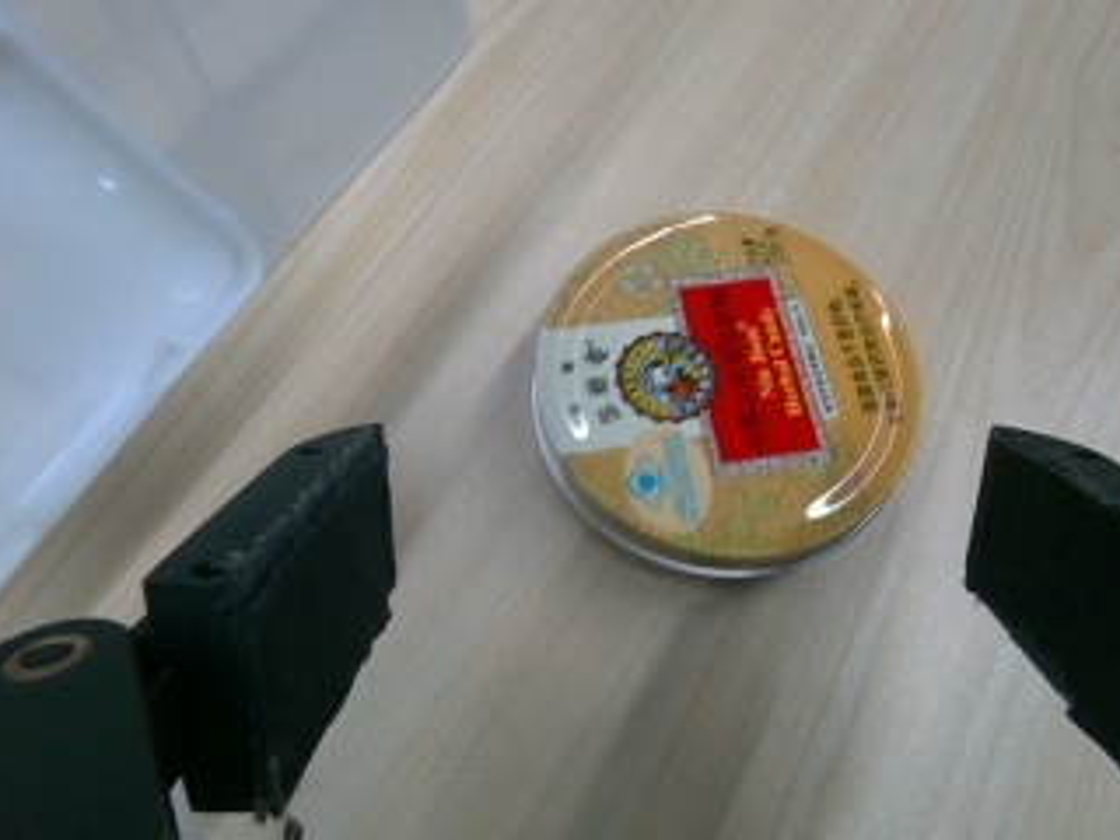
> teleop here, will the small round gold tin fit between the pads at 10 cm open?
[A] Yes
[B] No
[A] Yes
